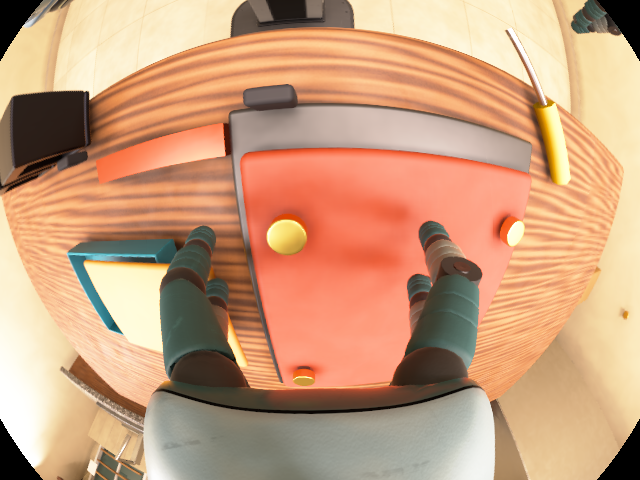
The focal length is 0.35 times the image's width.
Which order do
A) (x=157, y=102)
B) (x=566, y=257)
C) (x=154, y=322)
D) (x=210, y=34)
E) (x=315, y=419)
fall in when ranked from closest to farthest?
1. (x=315, y=419)
2. (x=157, y=102)
3. (x=154, y=322)
4. (x=566, y=257)
5. (x=210, y=34)

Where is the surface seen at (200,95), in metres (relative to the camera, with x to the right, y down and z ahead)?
(-0.089, -0.108, 0.124)

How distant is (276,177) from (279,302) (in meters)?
0.097

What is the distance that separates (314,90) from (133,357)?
0.535 m

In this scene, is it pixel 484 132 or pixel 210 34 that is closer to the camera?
pixel 484 132

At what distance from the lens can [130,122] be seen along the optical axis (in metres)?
0.124

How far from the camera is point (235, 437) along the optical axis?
22 millimetres

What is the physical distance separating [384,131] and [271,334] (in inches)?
7.48

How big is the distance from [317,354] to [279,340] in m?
0.042

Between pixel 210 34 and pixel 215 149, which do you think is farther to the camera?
pixel 210 34

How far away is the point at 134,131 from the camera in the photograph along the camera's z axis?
0.128 meters

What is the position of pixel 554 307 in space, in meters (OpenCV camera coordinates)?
(0.502, 0.144, 0.263)

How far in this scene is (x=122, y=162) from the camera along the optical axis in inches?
4.72

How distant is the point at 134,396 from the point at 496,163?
106.9cm

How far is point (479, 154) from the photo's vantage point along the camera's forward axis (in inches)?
5.17

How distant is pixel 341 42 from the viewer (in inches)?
4.36

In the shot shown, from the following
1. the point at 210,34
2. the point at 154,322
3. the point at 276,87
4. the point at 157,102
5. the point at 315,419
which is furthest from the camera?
the point at 210,34

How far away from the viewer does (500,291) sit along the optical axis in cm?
21.9

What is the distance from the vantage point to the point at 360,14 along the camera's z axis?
24.38 inches

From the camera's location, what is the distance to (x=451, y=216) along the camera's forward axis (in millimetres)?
139

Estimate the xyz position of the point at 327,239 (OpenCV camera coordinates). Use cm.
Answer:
(0.5, 0.0, 14.5)

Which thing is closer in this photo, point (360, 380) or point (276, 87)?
point (276, 87)

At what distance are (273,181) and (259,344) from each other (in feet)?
0.666
